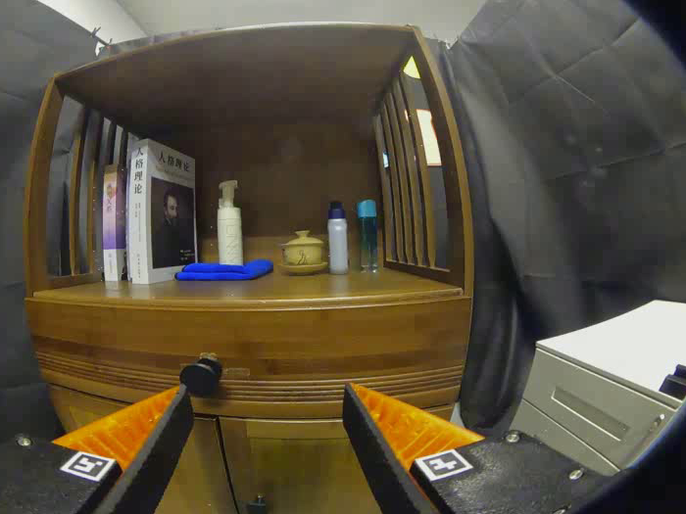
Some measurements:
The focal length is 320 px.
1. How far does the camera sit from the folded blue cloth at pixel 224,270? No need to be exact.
49cm
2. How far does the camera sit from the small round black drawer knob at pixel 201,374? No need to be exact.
25cm
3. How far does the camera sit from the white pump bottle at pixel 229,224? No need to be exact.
55cm
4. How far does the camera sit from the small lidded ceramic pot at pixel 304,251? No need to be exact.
54cm
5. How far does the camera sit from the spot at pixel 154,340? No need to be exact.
29cm
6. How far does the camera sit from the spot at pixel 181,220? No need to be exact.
53cm
